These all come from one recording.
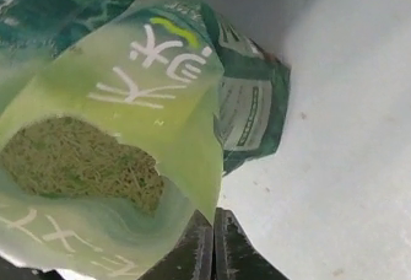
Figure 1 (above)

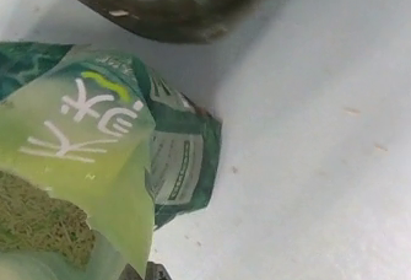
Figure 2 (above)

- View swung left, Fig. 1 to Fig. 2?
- no
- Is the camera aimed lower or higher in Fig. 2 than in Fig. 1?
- higher
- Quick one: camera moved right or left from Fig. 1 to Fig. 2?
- right
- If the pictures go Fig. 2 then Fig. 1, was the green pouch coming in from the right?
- no
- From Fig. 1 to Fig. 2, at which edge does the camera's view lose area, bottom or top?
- bottom
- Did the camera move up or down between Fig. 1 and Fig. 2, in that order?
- up
